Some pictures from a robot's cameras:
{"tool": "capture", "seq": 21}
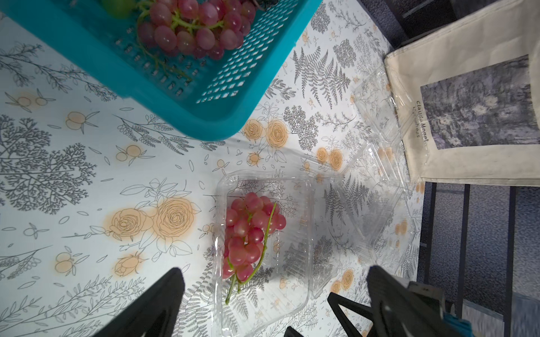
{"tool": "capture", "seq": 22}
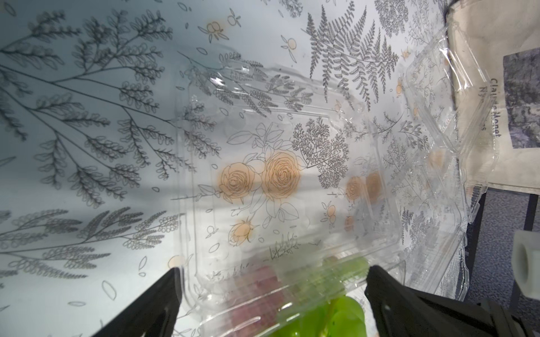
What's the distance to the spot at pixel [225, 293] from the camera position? about 150 mm
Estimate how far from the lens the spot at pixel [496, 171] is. about 383 mm
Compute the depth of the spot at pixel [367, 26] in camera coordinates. about 207 mm
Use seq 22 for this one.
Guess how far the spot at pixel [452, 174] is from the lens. about 403 mm
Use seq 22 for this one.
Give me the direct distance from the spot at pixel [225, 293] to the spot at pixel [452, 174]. about 495 mm
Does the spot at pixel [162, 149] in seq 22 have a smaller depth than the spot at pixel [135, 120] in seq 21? yes
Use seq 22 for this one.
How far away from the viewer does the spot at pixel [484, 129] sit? about 355 mm
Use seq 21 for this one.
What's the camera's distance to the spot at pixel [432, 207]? about 671 mm
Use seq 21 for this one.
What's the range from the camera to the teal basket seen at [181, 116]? about 120 mm
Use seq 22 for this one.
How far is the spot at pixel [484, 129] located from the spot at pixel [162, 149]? about 525 mm
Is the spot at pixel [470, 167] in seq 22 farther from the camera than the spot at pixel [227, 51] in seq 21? yes
